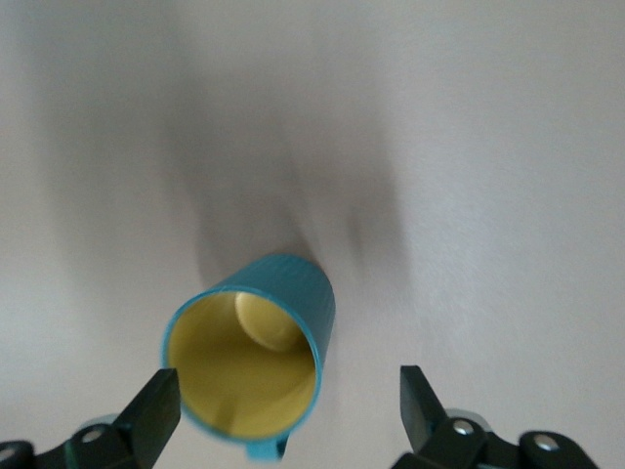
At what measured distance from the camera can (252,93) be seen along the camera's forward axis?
0.251 m

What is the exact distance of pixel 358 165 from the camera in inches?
9.77

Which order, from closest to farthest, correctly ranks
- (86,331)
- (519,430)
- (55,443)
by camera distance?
(519,430) → (86,331) → (55,443)

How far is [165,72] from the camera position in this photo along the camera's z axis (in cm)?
25.8

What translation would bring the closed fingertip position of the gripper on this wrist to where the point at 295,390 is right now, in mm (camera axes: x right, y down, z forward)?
(0, 26, 47)

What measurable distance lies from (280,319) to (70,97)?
0.220 meters

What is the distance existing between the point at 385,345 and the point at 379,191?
0.106m

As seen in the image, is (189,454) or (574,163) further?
(189,454)

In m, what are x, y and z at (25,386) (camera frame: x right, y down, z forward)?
(-0.242, 0.126, 0.314)

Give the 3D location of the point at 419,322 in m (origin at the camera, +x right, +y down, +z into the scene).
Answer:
(0.071, 0.059, 0.257)

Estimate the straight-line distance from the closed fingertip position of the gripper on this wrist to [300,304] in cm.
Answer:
3.5

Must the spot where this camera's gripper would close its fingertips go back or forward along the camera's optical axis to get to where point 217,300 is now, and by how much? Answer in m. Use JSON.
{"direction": "forward", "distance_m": 0.075}

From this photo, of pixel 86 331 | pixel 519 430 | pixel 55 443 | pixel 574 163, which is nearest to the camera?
pixel 574 163

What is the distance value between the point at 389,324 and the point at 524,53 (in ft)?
0.623

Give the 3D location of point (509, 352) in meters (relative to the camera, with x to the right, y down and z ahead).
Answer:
(0.130, 0.078, 0.251)

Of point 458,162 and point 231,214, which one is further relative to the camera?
point 231,214

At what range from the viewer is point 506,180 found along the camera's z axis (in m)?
0.236

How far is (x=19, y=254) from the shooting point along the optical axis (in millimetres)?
296

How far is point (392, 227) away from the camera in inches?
9.87

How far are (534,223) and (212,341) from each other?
0.698 ft

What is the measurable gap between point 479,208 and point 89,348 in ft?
1.019

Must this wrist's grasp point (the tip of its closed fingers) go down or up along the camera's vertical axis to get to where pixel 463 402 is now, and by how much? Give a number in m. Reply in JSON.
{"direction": "down", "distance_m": 0.056}

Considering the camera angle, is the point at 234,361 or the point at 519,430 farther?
the point at 519,430

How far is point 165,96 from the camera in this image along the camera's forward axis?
26.0 cm

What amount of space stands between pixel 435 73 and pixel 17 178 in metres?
0.313

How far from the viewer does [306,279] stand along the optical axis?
0.223m

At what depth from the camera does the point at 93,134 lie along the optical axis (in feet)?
0.893
